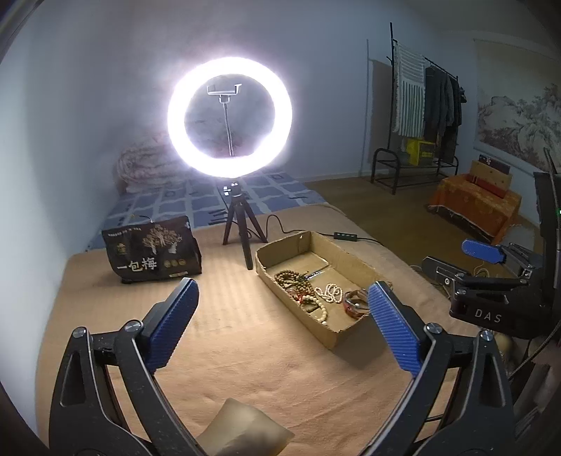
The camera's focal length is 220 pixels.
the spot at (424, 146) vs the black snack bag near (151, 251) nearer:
The black snack bag near (151, 251)
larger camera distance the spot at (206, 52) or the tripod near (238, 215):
The spot at (206, 52)
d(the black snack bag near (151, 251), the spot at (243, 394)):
0.361 metres
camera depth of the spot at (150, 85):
1.109 metres
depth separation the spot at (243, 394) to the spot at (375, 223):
1.099 metres
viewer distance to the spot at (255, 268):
0.516 metres
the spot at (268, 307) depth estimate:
0.402 metres
